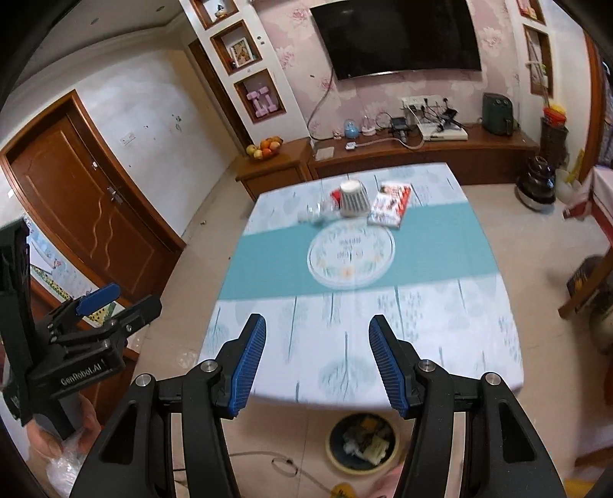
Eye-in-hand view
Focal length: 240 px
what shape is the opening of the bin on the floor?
round

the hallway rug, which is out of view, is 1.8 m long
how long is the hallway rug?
1.8 m

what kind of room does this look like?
a home living room

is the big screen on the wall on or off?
the screen is off.

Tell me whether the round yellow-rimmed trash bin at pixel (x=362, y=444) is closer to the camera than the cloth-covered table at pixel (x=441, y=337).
no

